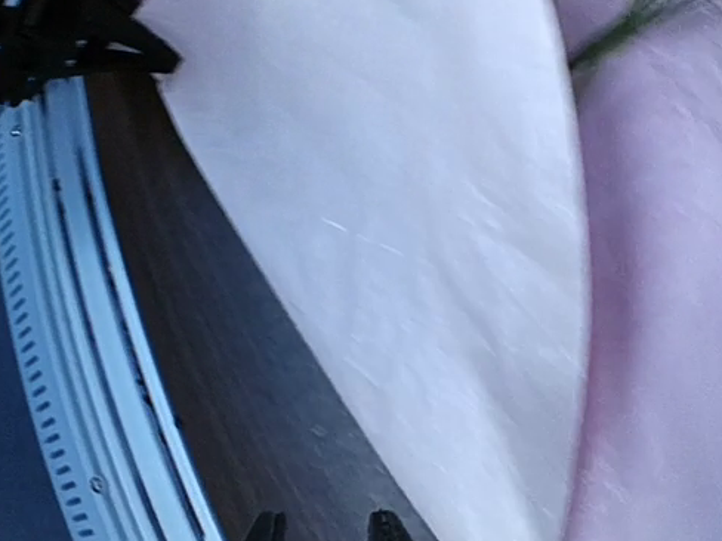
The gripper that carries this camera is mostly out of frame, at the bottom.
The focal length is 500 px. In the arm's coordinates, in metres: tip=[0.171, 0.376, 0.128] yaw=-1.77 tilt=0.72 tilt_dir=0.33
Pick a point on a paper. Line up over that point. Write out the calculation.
Paper: at (369, 93)
Where the gripper would land: (441, 443)
Offset right in the image ≈ -0.021 m
Offset up in the image ≈ 0.156 m
Image right, in the arm's axes = (cos(yaw), sin(yaw)) = (cos(-1.77), sin(-1.77)) = (-0.198, -0.980)
Image up, in the arm's axes = (-sin(yaw), cos(yaw)) = (0.980, -0.198)
Move = offset right * image right + offset up * image up = -0.021 * (-0.198, -0.980) + 0.156 * (0.980, -0.198) = (0.157, -0.010) m
Target = tip + move = (0.171, 0.376) + (0.157, -0.010) = (0.328, 0.366) m
Distance to move = sqrt(0.157^2 + (-0.010)^2) = 0.157 m
Already lined up (within 0.02 m)? 0.157 >= 0.02, so no
